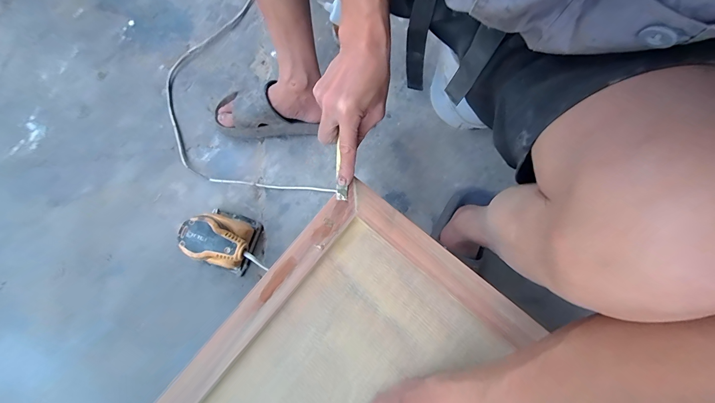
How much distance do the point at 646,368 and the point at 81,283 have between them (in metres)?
0.847

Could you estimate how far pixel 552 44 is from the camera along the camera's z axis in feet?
0.802

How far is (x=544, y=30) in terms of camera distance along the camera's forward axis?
0.796ft

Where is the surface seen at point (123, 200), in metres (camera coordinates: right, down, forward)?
(-0.483, -0.002, 0.631)

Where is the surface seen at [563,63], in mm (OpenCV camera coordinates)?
(173, -116, 257)

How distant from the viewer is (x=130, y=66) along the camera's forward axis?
2.324 feet

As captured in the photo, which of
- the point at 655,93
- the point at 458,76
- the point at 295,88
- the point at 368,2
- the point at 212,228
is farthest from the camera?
the point at 295,88

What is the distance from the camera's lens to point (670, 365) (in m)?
0.169

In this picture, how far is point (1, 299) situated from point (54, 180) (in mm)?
252

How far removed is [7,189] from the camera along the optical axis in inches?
25.93

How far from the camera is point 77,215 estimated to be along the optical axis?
0.629 m

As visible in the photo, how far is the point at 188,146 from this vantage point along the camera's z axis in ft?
2.191

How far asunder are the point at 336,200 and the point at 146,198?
48.5 cm

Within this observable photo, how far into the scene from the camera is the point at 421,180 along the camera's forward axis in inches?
24.99

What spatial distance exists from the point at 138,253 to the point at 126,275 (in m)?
0.049

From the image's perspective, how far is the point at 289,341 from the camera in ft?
1.176

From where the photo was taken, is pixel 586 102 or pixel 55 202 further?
pixel 55 202

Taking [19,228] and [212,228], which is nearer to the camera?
[212,228]

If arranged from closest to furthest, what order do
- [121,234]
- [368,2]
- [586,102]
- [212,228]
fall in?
1. [586,102]
2. [368,2]
3. [212,228]
4. [121,234]

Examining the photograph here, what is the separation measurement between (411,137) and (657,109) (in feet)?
1.641

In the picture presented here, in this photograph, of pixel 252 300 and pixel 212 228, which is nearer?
pixel 252 300

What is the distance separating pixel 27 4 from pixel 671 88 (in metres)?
1.222

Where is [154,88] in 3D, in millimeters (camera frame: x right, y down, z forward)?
(-460, -254, 693)
